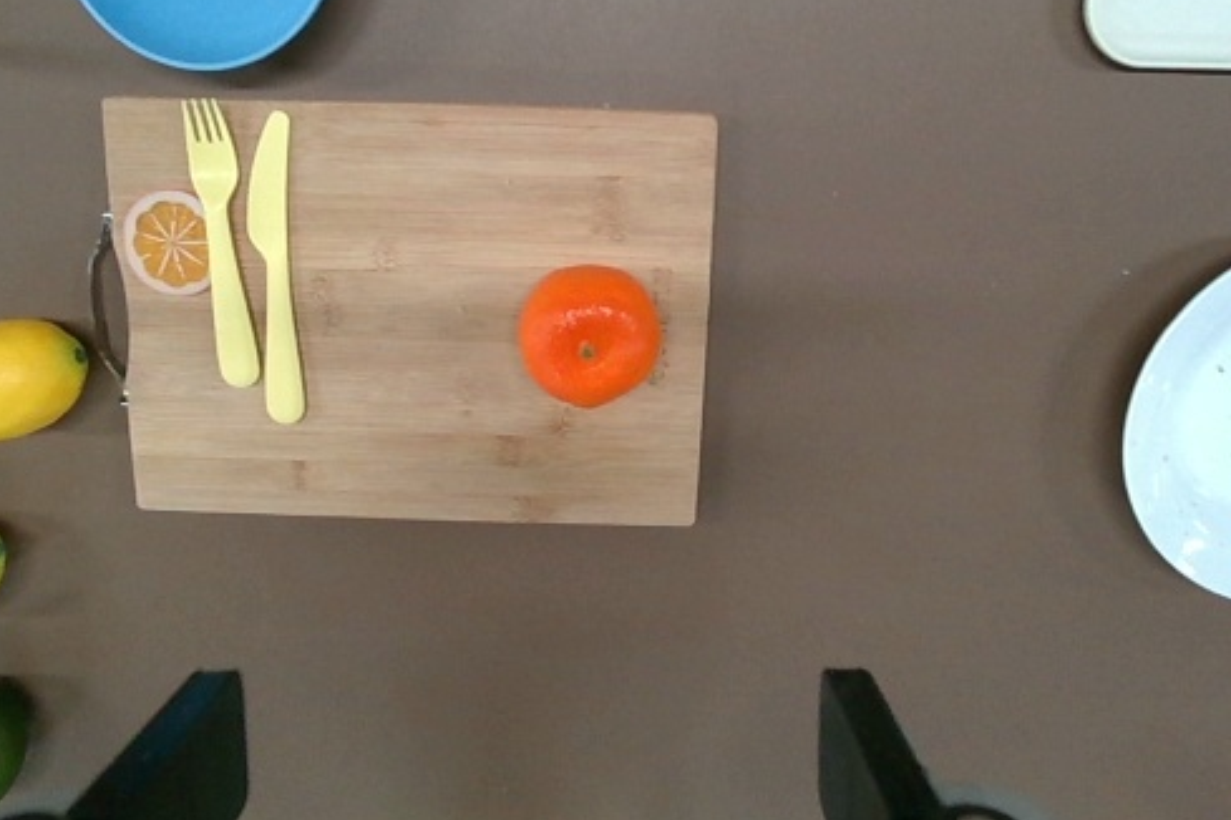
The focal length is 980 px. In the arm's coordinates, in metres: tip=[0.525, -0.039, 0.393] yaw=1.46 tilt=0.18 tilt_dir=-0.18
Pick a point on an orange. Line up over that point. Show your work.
Orange: pixel (585, 325)
Where the gripper would land: (585, 252)
Gap right in the image ≈ 0.000 m
Gap up in the image ≈ -0.026 m
Image right, in the arm's axes = (cos(yaw), sin(yaw)) = (cos(1.46), sin(1.46)) = (0.111, 0.994)
Image up, in the arm's axes = (-sin(yaw), cos(yaw)) = (-0.994, 0.111)
Move = gap right × image right + gap up × image up = 0.000 × (0.111, 0.994) + (-0.026) × (-0.994, 0.111) = (0.026, -0.003) m
Goal = tip + move = (0.525, -0.039) + (0.026, -0.003) = (0.551, -0.042) m
Length of the move = √(0.026² + (-0.003)²) = 0.026 m
Lined up already (within 0.02 m)? 0.026 ≥ 0.02, so no
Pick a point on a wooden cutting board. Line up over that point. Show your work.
Wooden cutting board: pixel (434, 212)
Where the gripper would land: (585, 252)
Gap right in the image ≈ -0.082 m
Gap up in the image ≈ 0.023 m
Image right, in the arm's axes = (cos(yaw), sin(yaw)) = (cos(1.46), sin(1.46)) = (0.111, 0.994)
Image up, in the arm's axes = (-sin(yaw), cos(yaw)) = (-0.994, 0.111)
Move = gap right × image right + gap up × image up = -0.082 × (0.111, 0.994) + 0.023 × (-0.994, 0.111) = (-0.032, -0.079) m
Goal = tip + move = (0.525, -0.039) + (-0.032, -0.079) = (0.493, -0.118) m
Length of the move = √((-0.032)² + (-0.079)²) = 0.085 m
Lined up already (within 0.02 m)? 0.085 ≥ 0.02, so no
